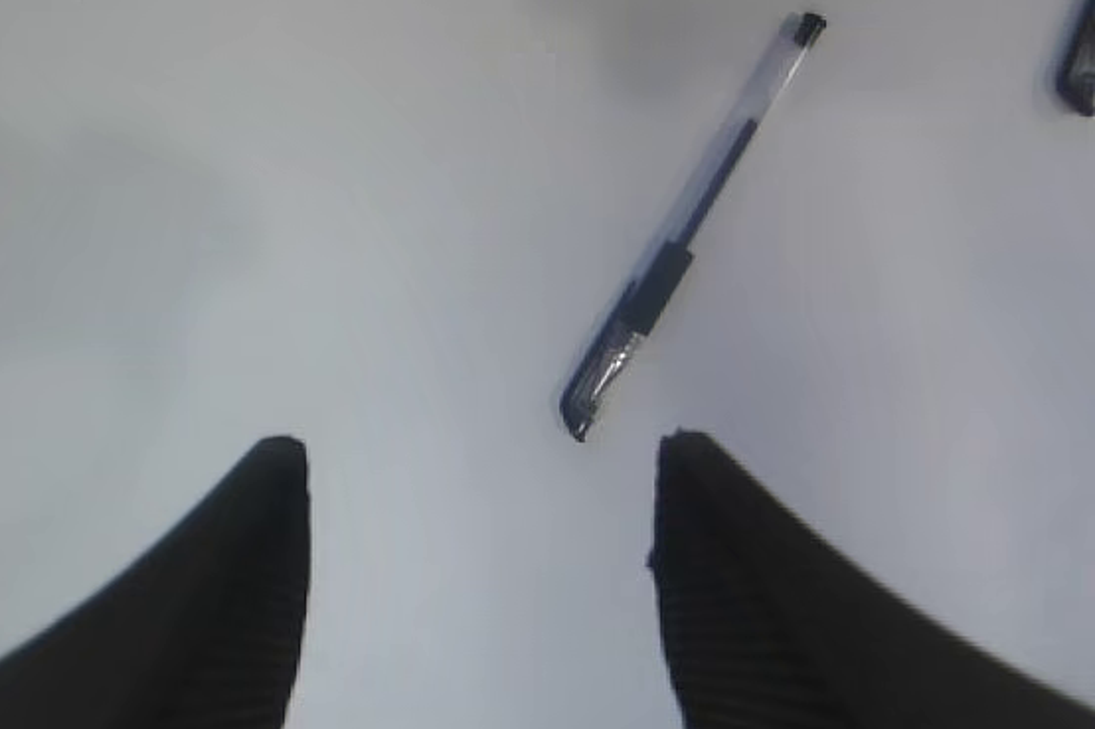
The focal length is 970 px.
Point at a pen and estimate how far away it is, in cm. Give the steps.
Position in the image: (631, 321)
Opposite edges: (567, 428), (814, 14)
Span in the image = sqrt((814 - 567)^2 + (428 - 14)^2) = 482 px
True span ≈ 14.8 cm
Distance from the camera = focal length * true span / span in the image = 970 * 14.8 / 482 = 29.8 cm
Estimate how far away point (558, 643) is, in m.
0.305
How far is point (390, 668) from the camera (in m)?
0.308
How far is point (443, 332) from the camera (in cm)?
31.0
